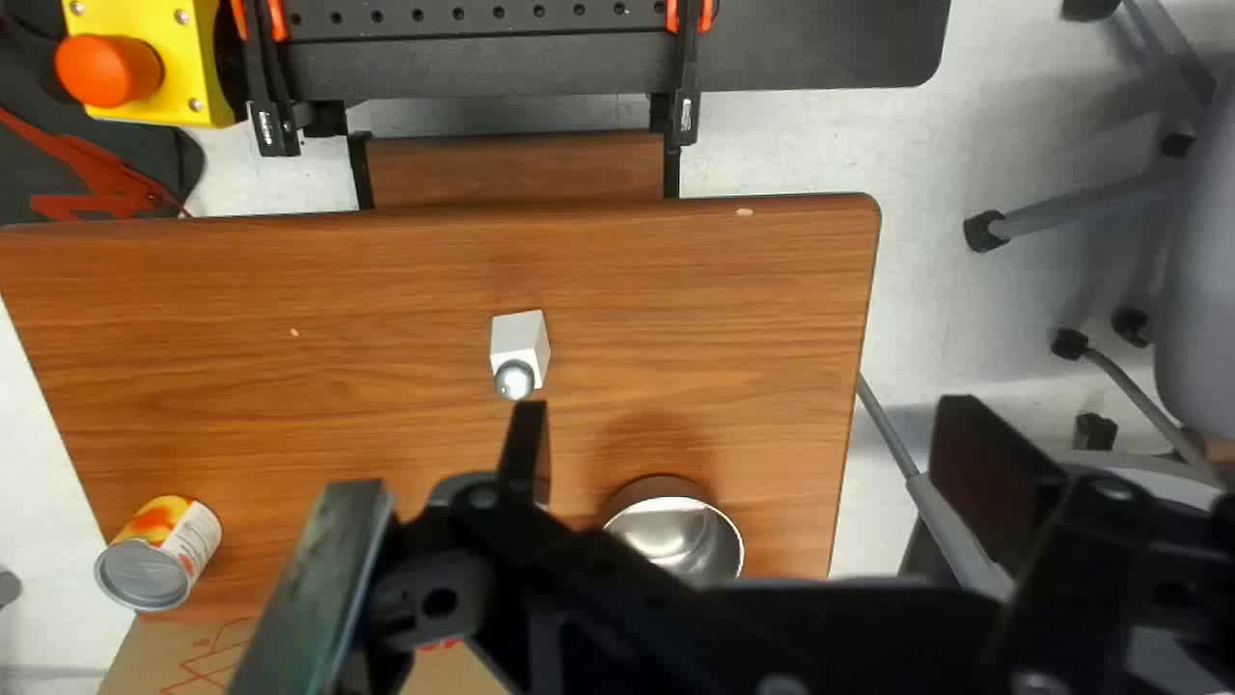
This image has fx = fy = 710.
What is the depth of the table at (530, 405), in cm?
52.1
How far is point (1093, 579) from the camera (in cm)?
8.8
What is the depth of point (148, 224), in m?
0.457
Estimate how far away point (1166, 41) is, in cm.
113.0
